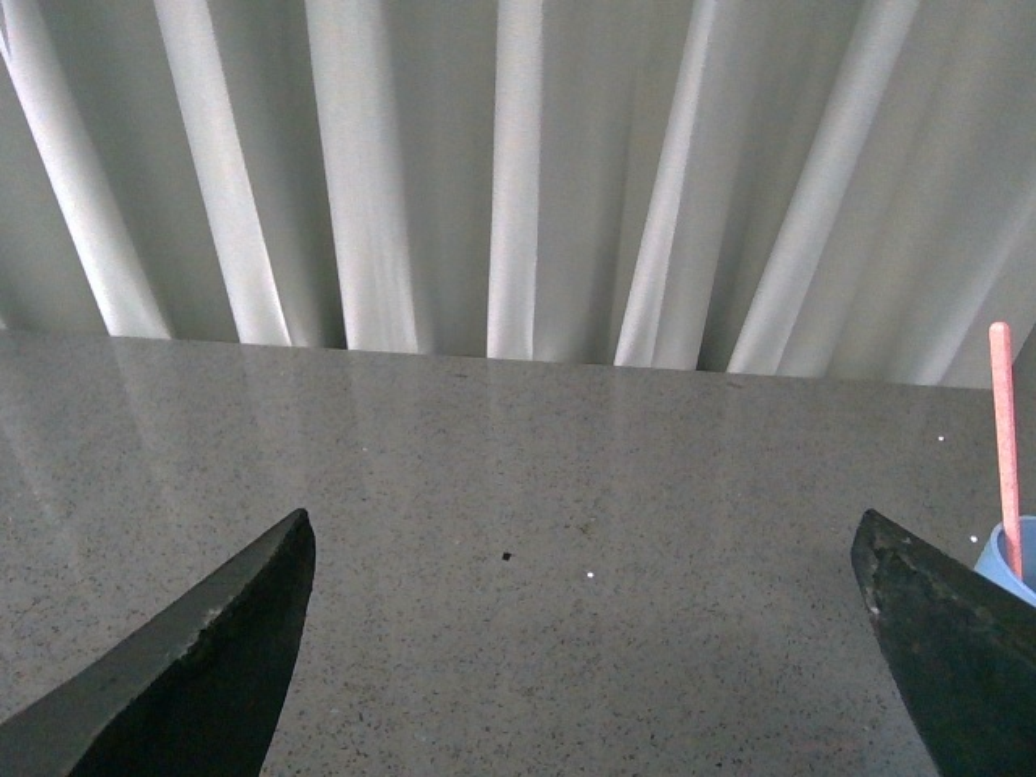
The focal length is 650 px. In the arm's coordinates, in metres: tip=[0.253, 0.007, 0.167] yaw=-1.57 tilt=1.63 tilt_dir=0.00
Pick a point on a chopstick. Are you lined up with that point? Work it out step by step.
Chopstick: at (1006, 436)
Spot straight below the gripper: below the image
Offset right in the image ≈ 0.229 m
Offset up in the image ≈ 0.183 m
Image right, in the arm's axes = (cos(yaw), sin(yaw)) = (cos(-1.57), sin(-1.57)) = (0.001, -1.000)
Image up, in the arm's axes = (-sin(yaw), cos(yaw)) = (1.000, 0.001)
Move = offset right · image right + offset up · image up = 0.229 · (0.001, -1.000) + 0.183 · (1.000, 0.001) = (0.183, -0.229) m
Target = tip + move = (0.253, 0.007) + (0.183, -0.229) = (0.436, -0.222) m
Distance to move = √(0.183² + (-0.229)²) = 0.293 m
Lined up (within 0.02 m)? 0.293 ≥ 0.02, so no
